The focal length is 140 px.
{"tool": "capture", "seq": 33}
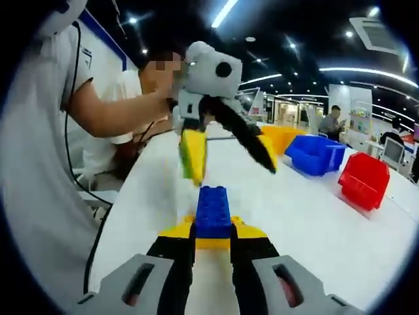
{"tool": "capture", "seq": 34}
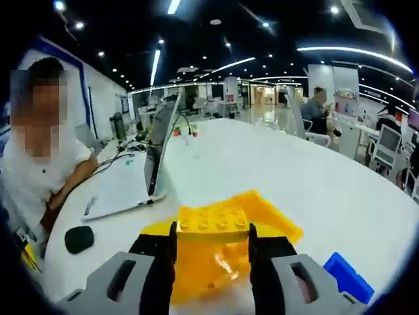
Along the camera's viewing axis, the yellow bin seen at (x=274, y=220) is 161mm out.
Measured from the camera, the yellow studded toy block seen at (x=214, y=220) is 109mm away.
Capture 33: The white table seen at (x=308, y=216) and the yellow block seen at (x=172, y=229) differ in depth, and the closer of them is the yellow block.
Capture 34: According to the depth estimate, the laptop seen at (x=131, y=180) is 377mm from the camera.
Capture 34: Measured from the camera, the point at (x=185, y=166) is 476mm away.
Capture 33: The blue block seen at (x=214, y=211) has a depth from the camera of 119mm.
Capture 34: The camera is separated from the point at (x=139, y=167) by 448mm.
